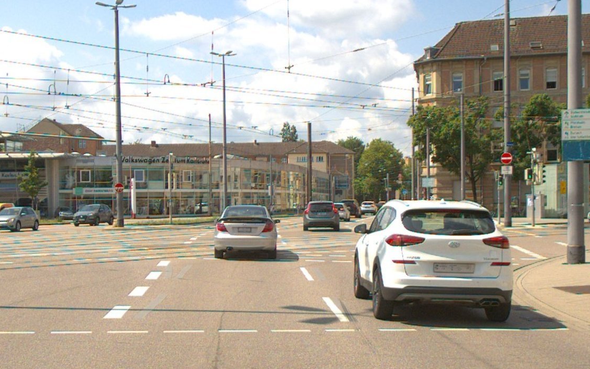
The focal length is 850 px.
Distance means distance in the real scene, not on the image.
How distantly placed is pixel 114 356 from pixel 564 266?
48.3 feet

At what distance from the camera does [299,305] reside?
13392mm

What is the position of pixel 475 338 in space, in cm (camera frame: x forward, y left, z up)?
(1051, -219, -178)

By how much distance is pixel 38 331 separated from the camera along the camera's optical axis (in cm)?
1031

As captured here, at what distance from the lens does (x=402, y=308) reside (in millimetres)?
11576

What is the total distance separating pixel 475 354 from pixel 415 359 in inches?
31.2

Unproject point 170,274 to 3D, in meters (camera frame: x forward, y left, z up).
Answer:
(18.26, 2.69, -1.86)

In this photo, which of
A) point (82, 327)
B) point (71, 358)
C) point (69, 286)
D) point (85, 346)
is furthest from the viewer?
point (69, 286)

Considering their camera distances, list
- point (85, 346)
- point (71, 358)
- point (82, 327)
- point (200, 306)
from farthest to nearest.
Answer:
point (200, 306) → point (82, 327) → point (85, 346) → point (71, 358)

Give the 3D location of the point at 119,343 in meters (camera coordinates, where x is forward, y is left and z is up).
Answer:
(9.38, 1.97, -1.70)

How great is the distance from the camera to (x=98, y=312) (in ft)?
40.2

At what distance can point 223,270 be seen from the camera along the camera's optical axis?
19.2m

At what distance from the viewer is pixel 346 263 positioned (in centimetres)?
2193

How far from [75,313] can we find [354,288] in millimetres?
5943

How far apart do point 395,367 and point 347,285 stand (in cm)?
832

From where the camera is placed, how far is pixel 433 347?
378 inches

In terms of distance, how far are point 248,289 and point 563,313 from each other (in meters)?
5.54

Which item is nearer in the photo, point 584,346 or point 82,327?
point 584,346

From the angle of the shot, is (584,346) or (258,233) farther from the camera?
(258,233)

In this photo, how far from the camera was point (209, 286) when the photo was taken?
16161 millimetres

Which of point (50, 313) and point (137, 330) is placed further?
point (50, 313)

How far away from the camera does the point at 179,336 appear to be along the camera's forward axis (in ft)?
32.8

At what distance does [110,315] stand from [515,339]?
5490 mm
